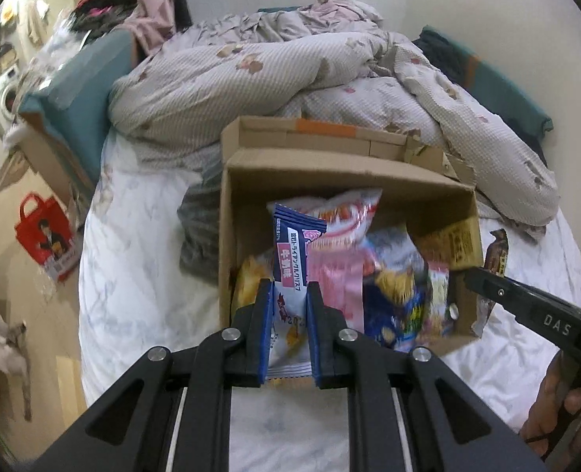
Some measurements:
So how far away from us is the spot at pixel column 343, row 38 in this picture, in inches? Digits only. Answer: 14.9
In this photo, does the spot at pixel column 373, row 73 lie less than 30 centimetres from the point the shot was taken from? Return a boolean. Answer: false
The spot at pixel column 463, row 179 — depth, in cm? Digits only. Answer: 25.0
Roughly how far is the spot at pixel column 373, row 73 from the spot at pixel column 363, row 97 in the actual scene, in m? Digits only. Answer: 0.185
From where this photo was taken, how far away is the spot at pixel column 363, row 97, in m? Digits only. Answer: 0.432
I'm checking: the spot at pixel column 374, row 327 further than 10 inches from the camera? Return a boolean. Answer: false
